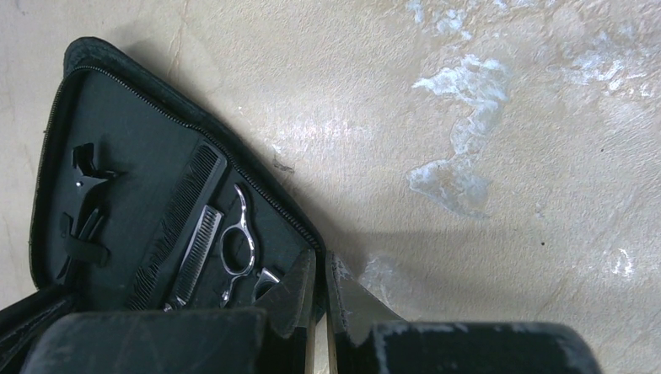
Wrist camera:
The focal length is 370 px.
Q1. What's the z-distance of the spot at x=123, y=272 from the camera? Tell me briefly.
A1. It's roughly 22.4 cm from the lens.

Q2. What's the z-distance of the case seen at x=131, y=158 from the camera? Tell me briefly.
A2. It's roughly 20.1 cm from the lens.

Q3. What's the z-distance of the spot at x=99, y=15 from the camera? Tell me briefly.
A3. It's roughly 21.1 cm from the lens.

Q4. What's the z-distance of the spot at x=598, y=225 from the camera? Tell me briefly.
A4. It's roughly 12.4 cm from the lens.

